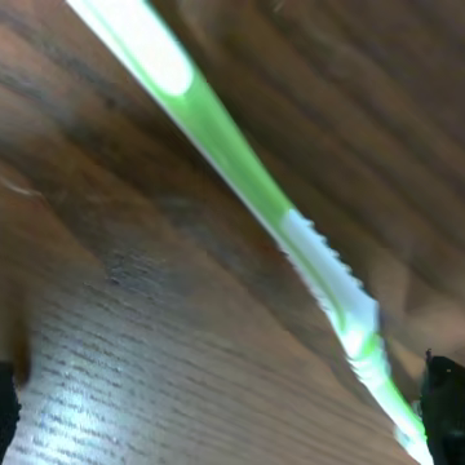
How long is a straight line from the fingertips to the green-and-white toothbrush? (Unit: cm)

7.6

